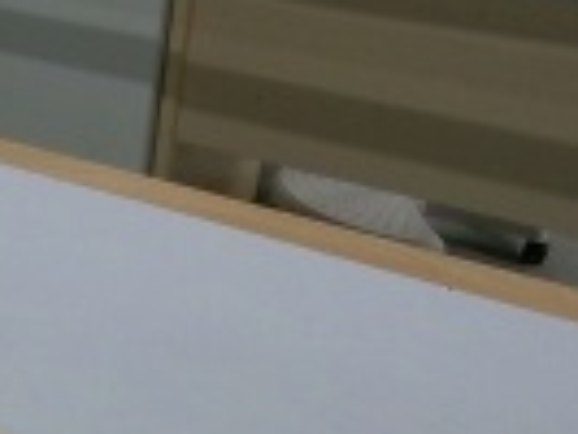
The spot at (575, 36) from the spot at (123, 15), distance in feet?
2.0

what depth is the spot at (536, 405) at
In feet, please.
1.1

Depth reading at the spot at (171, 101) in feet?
4.9

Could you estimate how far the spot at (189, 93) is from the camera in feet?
4.9

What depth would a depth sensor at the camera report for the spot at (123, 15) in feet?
4.8

